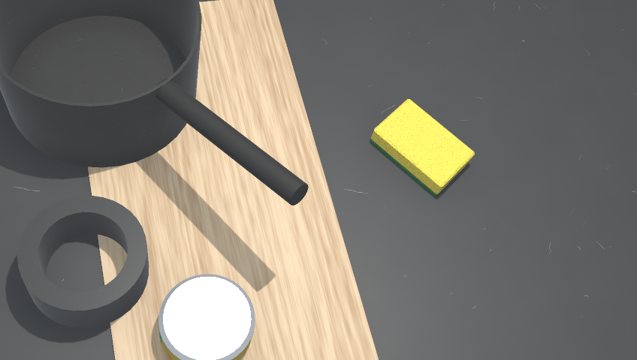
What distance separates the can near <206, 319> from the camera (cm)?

about 68.5 cm

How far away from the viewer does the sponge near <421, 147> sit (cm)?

about 82.1 cm

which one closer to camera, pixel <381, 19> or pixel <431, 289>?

pixel <431, 289>

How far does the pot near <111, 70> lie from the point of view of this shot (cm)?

about 83.0 cm

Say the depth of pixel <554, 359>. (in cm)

about 75.8 cm

